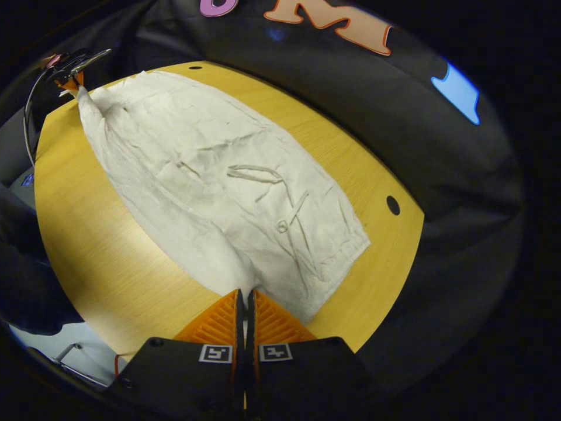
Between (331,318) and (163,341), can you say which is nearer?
(163,341)

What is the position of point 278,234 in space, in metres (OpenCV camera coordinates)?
(-0.002, 0.038, 0.266)

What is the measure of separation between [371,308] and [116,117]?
2.268 feet

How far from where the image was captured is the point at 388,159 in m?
0.47

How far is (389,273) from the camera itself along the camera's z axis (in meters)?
0.32

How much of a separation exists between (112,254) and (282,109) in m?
0.51

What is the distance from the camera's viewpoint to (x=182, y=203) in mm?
232

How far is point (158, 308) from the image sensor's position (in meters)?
0.17

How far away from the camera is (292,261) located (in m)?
0.26

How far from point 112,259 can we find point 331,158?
0.46m

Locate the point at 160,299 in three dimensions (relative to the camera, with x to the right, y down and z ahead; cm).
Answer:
(-14.1, 12.5, 17.2)

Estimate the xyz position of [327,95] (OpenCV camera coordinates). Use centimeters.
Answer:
(15.5, -36.8, 43.5)

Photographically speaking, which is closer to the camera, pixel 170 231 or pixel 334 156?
pixel 170 231

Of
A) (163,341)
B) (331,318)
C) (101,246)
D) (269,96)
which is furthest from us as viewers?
(269,96)

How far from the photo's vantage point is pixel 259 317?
0.317ft

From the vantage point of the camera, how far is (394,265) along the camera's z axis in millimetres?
338

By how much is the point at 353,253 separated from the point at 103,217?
0.41m

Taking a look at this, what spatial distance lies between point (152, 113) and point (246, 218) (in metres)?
0.34

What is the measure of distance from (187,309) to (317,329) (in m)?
0.19

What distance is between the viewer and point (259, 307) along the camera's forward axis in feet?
0.36

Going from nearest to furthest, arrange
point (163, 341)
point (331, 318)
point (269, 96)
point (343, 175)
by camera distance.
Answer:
point (163, 341), point (331, 318), point (343, 175), point (269, 96)

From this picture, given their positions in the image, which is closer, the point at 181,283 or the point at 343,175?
the point at 181,283

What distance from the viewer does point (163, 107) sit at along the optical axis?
0.31 meters
